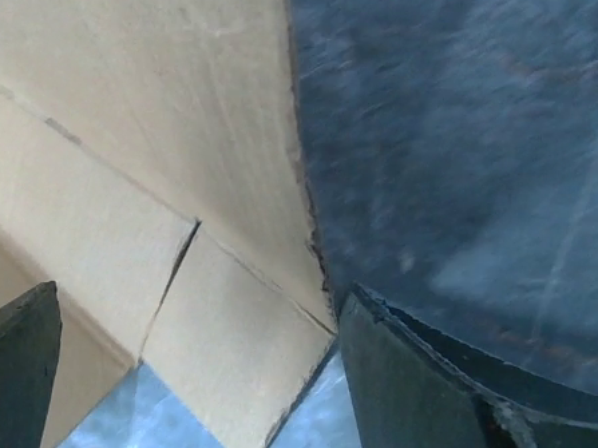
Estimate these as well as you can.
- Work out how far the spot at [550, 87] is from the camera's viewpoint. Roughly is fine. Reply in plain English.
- The depth of the spot at [550, 87] is 139mm.
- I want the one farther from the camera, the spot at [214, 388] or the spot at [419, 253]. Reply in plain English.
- Depth comparison of the spot at [214, 388] and the spot at [419, 253]: the farther is the spot at [214, 388].
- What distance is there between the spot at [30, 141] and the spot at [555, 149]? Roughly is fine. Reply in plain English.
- The Euclidean distance from the spot at [30, 141] to the spot at [555, 149] measures 195mm.
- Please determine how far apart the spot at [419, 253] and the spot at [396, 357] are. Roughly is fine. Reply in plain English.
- The spot at [419, 253] and the spot at [396, 357] sit about 50mm from each other.
